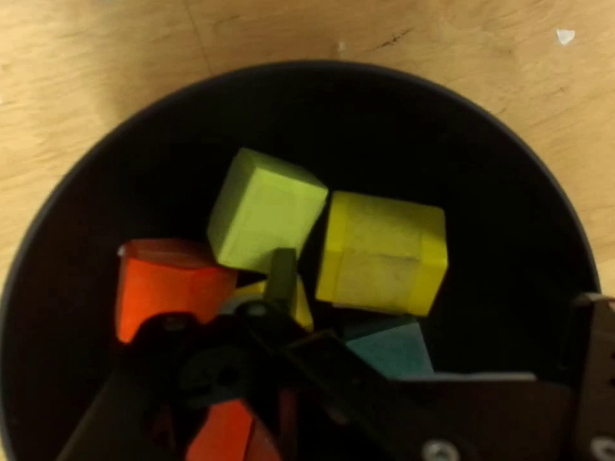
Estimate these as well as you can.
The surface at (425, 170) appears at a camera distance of 0.16 meters.
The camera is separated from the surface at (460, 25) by 0.19 meters.
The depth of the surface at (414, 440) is 0.07 meters.
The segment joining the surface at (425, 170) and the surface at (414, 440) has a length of 0.11 meters.
